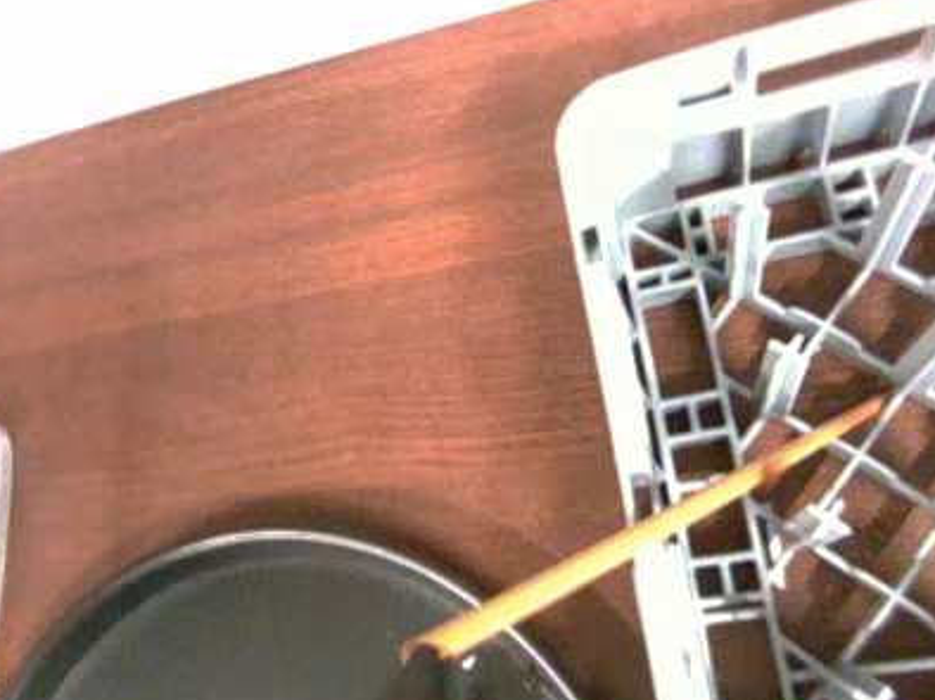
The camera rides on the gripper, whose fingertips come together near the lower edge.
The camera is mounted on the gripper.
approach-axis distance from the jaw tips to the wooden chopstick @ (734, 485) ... 14.8 cm
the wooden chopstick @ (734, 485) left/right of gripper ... Right
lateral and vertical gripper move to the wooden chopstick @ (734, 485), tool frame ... 9.1 cm to the right / 5.9 cm down
